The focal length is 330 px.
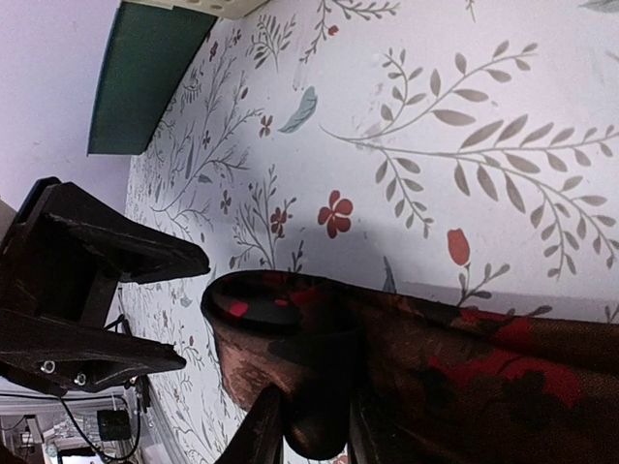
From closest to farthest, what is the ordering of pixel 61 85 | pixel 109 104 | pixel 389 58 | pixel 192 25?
1. pixel 389 58
2. pixel 192 25
3. pixel 109 104
4. pixel 61 85

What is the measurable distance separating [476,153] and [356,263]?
5.2cm

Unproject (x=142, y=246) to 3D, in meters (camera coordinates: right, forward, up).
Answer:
(-0.067, 0.122, -0.006)

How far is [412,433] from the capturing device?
0.077 m

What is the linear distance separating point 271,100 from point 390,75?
0.241 feet

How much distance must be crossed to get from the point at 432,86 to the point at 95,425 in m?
0.948

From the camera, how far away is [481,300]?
73mm

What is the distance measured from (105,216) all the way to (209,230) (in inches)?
3.49

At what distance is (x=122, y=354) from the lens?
97 mm

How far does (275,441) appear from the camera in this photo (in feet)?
0.257

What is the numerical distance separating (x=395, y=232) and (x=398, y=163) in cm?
2.1

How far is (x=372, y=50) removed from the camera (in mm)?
103

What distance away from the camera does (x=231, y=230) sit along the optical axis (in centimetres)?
18.1

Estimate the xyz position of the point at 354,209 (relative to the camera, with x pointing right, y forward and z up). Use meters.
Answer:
(0.015, 0.109, 0.007)

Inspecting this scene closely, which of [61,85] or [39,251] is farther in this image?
[61,85]

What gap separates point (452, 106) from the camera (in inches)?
3.16

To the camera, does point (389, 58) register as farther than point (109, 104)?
No

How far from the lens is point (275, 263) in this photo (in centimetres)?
14.5

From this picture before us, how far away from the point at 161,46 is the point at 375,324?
28.5 cm

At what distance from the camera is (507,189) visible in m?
0.069

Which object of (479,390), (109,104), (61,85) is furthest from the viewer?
(61,85)

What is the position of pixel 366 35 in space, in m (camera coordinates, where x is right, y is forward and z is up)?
(0.021, 0.105, 0.072)
